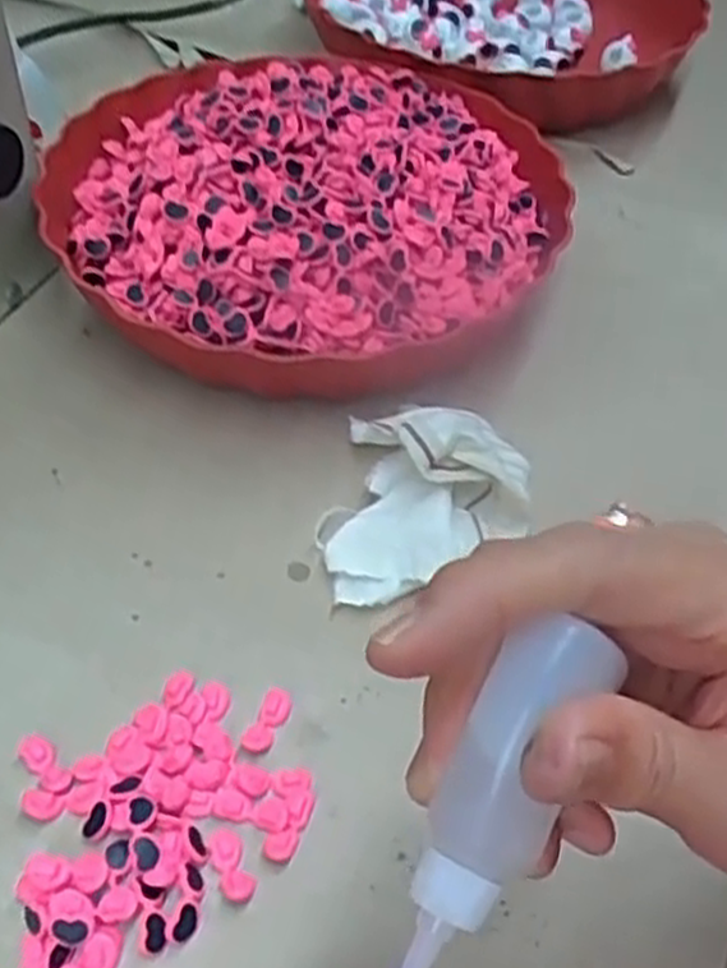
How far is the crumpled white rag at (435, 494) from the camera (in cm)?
38.0
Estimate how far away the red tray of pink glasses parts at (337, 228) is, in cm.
46.8
